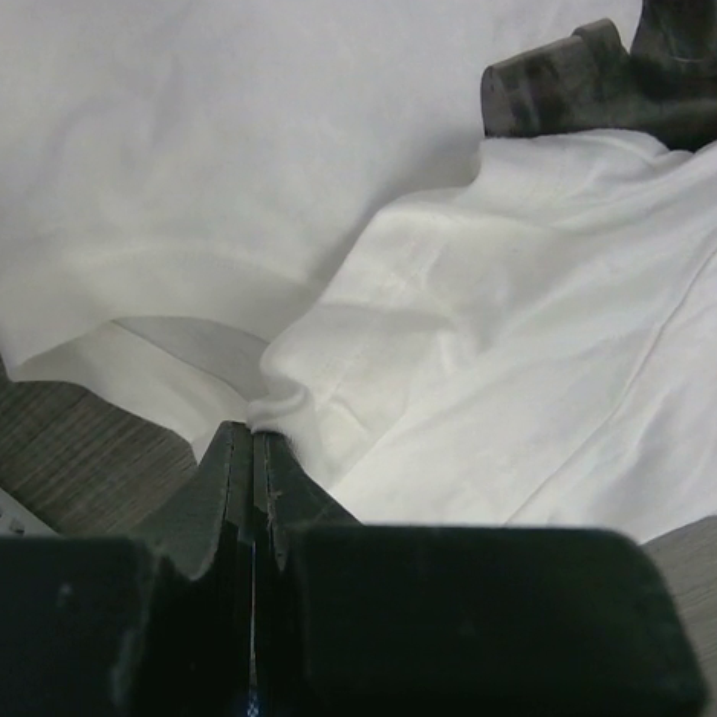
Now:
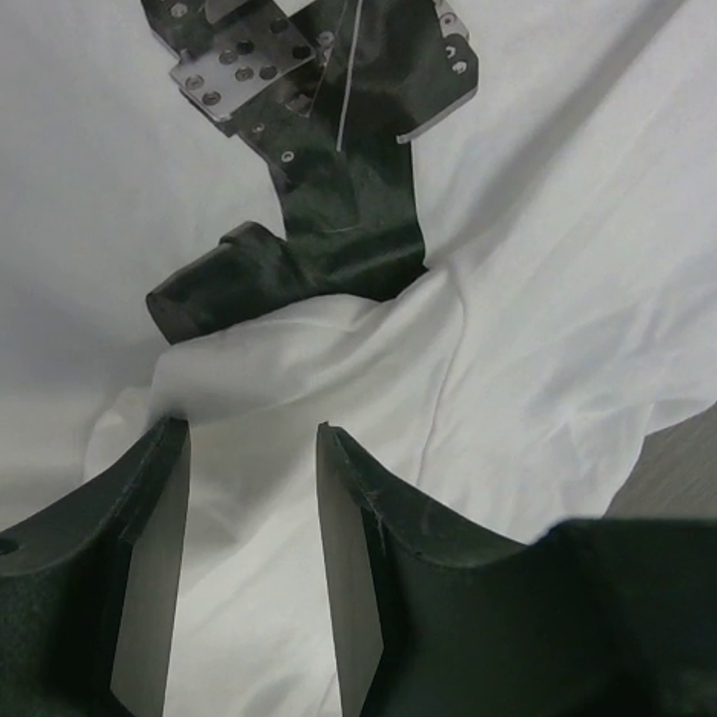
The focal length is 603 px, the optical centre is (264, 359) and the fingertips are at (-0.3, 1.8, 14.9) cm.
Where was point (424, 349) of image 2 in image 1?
[710, 207]
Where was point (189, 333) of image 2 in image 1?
[505, 122]
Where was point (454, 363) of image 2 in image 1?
out of view
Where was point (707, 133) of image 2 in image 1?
out of view
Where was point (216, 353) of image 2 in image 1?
[520, 158]
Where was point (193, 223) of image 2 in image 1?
[557, 6]
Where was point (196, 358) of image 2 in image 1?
[500, 160]
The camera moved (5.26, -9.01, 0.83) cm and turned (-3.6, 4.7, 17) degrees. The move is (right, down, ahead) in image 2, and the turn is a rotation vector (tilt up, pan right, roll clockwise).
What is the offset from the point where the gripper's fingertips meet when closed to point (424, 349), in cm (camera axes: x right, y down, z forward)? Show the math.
Same point in image 1: (710, 207)
Lens distortion: small
With the camera's turn undone = (710, 207) rotated by (3.6, -4.7, -17) degrees = (582, 61)
Disparity in y = 61 - 349 = -288 px
Pixels from centre = 61 - 359 = -298 px
Depth = (focal length × move down - pixels from centre × move ahead) / disparity = (603 × (-9.01) - (-298) × 0.83) / (-288) = (-5433.03 - (-247.34)) / (-288) = -5185.69 / (-288) = 18.0 cm
Right of the camera = (x - centre x) × depth / focal length = (424 - 264) × 18.0 / 603 = 4.8 cm
Down from the camera = (y - centre y) × depth / focal length = (349 - 359) × 18.0 / 603 = -0.3 cm
Offset = (right, down, depth) - fingertips = (4.8, -0.3, 18.0) - (-0.3, 1.8, 14.9) = (5.1, -2.1, 3.1) cm
Would closing now pinch that exact spot? no
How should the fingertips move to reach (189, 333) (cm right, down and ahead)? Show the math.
Same point in image 1: (505, 122)
Lens distortion: small
With the camera's turn undone = (505, 122) rotated by (3.6, -4.7, -17) degrees = (372, 30)
Disparity in y = 30 - 333 = -303 px
Pixels from centre = 30 - 359 = -329 px
Depth = (focal length × move down - pixels from centre × move ahead) / disparity = (603 × (-9.01) - (-329) × 0.83) / (-303) = (-5433.03 - (-273.07)) / (-303) = -5159.96 / (-303) = 17.0 cm
Right of the camera = (x - centre x) × depth / focal length = (189 - 264) × 17.0 / 603 = -2.1 cm
Down from the camera = (y - centre y) × depth / focal length = (333 - 359) × 17.0 / 603 = -0.7 cm
Offset = (right, down, depth) - fingertips = (-2.1, -0.7, 17.0) - (-0.3, 1.8, 14.9) = (-1.8, -2.5, 2.1) cm
Would closing now pinch that exact spot? no
